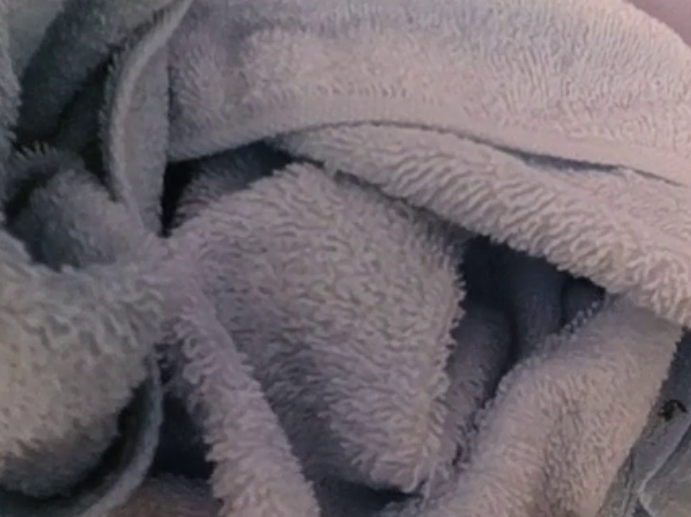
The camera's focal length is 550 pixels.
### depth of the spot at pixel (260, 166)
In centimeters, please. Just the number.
9.6

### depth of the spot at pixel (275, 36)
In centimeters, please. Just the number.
9.8

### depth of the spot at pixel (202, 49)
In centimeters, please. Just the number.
9.6

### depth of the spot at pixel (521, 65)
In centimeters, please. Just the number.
10.0

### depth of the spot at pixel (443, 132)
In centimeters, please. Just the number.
9.1

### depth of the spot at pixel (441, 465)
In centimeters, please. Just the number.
7.6

